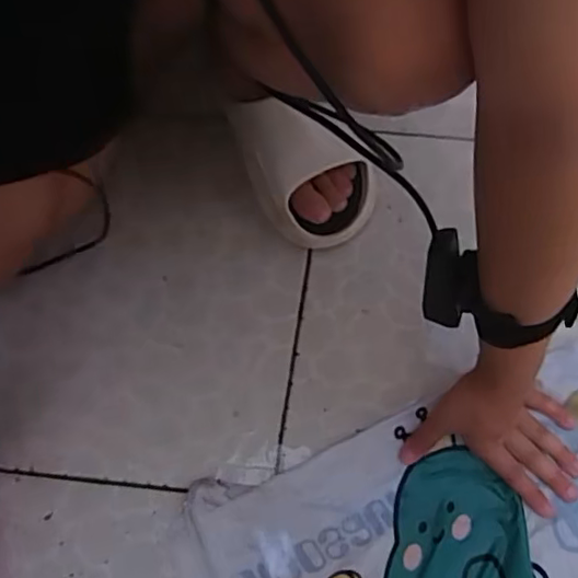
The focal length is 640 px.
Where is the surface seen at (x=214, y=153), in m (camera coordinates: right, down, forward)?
(-0.078, -0.145, 0.727)

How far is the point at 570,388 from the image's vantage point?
1.832 ft

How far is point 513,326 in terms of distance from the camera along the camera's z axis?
1.342 feet

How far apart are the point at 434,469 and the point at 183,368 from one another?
0.26 m

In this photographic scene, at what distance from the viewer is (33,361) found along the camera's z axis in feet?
2.15

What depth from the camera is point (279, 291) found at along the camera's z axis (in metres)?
0.65

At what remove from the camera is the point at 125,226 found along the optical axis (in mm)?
701

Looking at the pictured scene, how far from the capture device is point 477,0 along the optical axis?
288 millimetres

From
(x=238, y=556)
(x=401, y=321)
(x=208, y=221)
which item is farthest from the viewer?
(x=208, y=221)

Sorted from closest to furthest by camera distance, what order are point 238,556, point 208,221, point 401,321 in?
point 238,556 < point 401,321 < point 208,221

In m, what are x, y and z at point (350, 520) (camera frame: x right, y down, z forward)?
(0.056, 0.207, 0.549)

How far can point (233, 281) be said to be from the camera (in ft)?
2.15

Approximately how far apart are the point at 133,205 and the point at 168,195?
0.04m

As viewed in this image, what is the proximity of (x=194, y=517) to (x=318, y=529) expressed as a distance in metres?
0.11

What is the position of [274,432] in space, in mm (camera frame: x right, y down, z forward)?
(-12, 136, 591)

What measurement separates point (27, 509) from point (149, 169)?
36.8cm

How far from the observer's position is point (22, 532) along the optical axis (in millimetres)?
586

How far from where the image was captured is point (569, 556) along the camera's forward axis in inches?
20.10

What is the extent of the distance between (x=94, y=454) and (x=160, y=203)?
0.880 feet

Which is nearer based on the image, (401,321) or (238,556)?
(238,556)

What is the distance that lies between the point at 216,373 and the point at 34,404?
0.17m

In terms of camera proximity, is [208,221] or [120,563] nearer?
[120,563]

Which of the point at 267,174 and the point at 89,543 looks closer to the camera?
the point at 89,543
